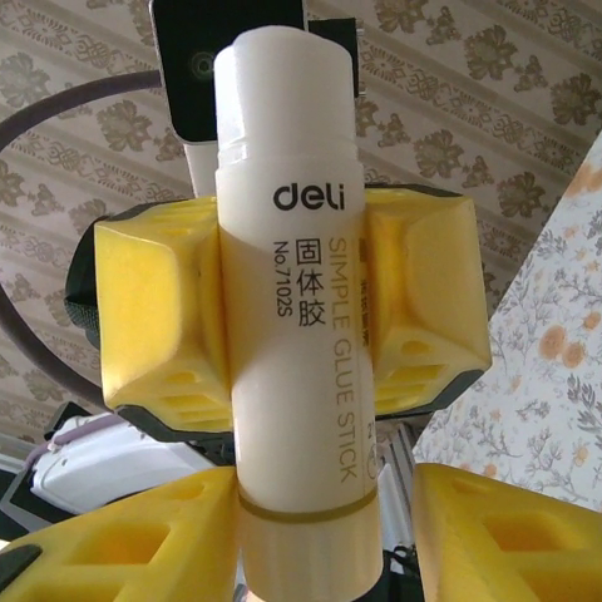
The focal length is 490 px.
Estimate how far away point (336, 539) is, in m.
0.08
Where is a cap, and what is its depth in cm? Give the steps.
Position in the image: (282, 80)
Edges: (215, 98), (353, 90)
Size in pixels = √((353 - 215)² + (98 - 90)²) = 138 px
Physical size ≈ 2.2 cm
Depth = focal length · physical size / size in pixels = 490 · 2.2 / 138 = 7.8 cm
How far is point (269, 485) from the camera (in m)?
0.08
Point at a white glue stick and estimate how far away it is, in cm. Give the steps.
Position in the image: (290, 182)
Edges: (226, 318), (367, 311)
Size in pixels = √((367 - 226)² + (318 - 311)²) = 141 px
Physical size ≈ 2.2 cm
Depth = focal length · physical size / size in pixels = 490 · 2.2 / 141 = 7.6 cm
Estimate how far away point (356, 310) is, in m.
0.08
